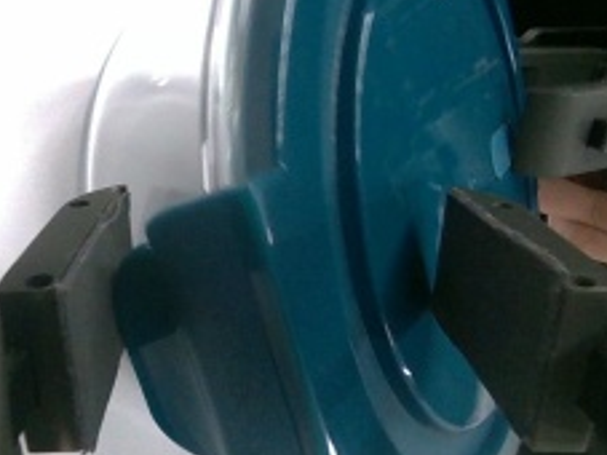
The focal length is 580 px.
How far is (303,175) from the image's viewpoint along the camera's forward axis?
8.6cm

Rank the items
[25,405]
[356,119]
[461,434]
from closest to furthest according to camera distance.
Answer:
1. [25,405]
2. [356,119]
3. [461,434]

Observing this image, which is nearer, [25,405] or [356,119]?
[25,405]

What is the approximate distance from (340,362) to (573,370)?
0.105ft

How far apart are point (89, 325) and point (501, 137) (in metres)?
0.13

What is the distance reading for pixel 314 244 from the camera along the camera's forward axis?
0.09 metres

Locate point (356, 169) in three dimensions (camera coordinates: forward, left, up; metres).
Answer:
(0.094, -0.008, 0.009)

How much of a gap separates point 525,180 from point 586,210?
71 millimetres

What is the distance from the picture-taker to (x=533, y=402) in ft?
0.28

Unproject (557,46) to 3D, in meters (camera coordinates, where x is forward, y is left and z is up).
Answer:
(0.237, -0.098, 0.070)

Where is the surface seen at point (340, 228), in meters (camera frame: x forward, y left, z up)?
(0.093, -0.006, 0.000)

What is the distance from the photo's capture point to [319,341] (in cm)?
8.6

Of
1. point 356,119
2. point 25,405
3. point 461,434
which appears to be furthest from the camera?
point 461,434

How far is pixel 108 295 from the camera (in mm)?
90

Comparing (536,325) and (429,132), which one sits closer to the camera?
(536,325)

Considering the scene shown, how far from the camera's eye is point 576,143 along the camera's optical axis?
0.17 metres

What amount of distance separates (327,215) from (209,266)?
2.0 cm

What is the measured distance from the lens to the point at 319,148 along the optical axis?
0.292 feet

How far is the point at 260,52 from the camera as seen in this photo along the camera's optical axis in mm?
87

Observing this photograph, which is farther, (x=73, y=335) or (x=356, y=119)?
(x=356, y=119)

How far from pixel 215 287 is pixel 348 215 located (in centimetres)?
2.5

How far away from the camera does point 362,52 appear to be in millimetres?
98
